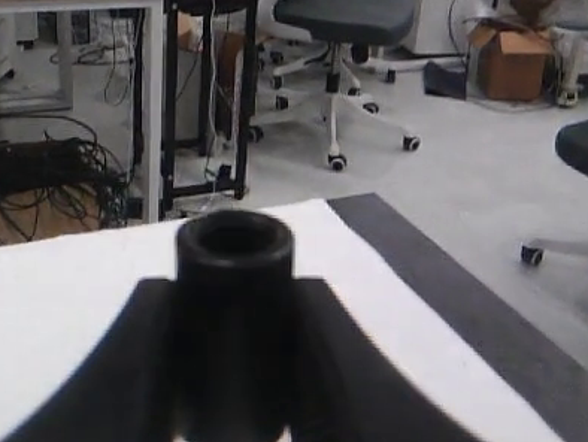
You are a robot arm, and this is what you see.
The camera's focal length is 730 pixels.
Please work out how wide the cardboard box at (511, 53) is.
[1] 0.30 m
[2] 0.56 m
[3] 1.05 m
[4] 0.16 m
1
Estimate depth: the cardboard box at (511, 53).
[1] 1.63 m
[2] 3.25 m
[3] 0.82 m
2
